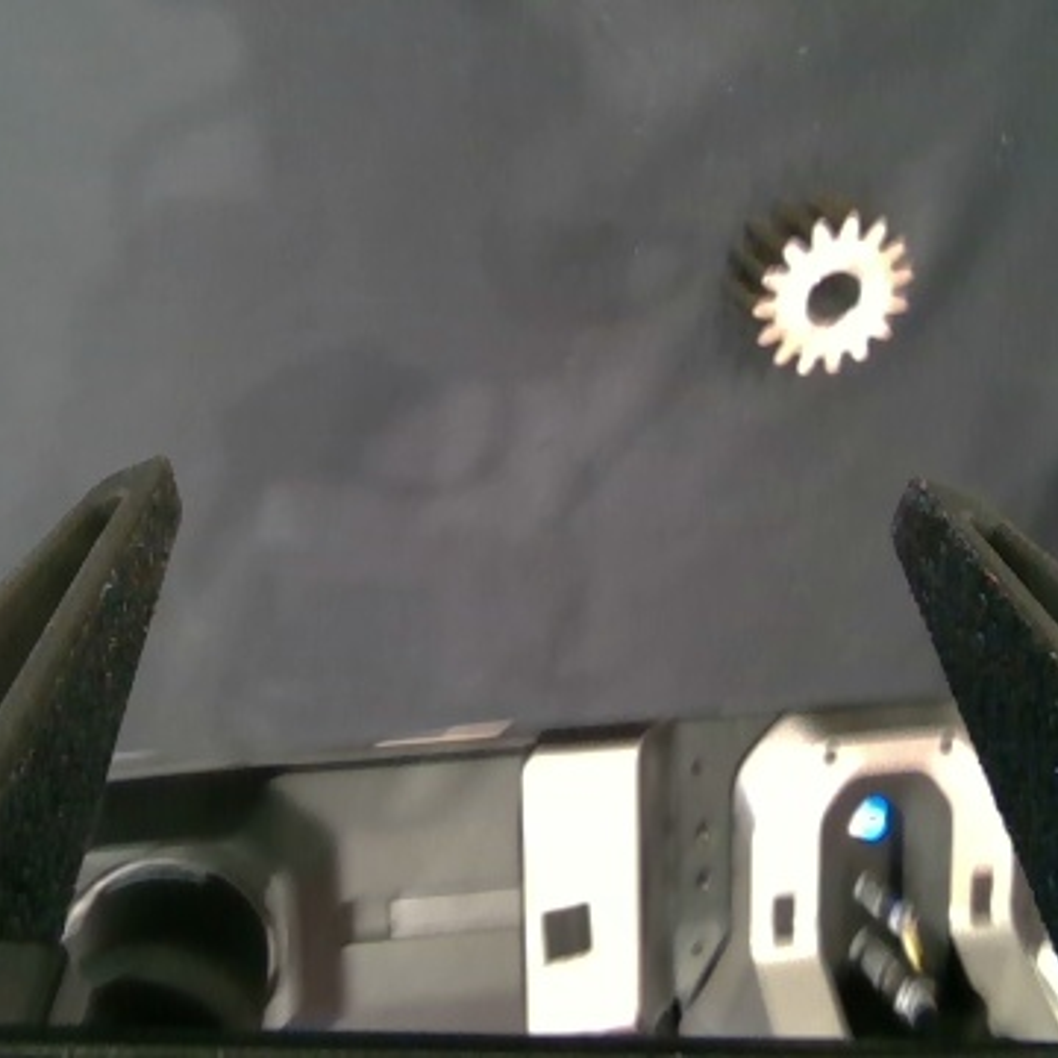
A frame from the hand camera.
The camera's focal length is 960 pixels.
What's the smaller gear seen at <827, 265>'s width?
a) 0.04 m b) 0.02 m
-> a) 0.04 m
Could you estimate how far the smaller gear seen at <827, 265> is from the camera?
a) 0.24 m b) 0.12 m
-> a) 0.24 m
